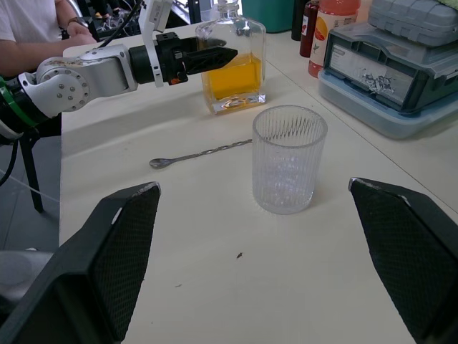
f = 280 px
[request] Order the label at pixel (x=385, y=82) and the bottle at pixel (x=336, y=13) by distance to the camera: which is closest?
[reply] label
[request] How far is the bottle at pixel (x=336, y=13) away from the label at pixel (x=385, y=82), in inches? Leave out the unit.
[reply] 6
